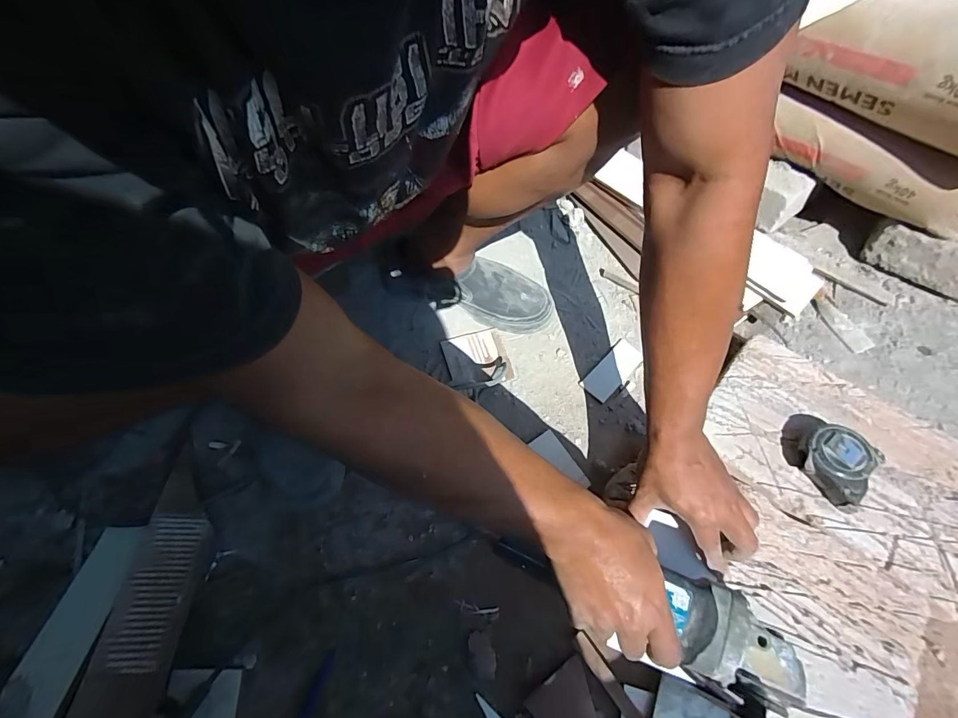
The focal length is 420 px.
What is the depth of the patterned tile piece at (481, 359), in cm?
64.3
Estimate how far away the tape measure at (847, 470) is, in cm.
47.4
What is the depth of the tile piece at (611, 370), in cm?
64.8
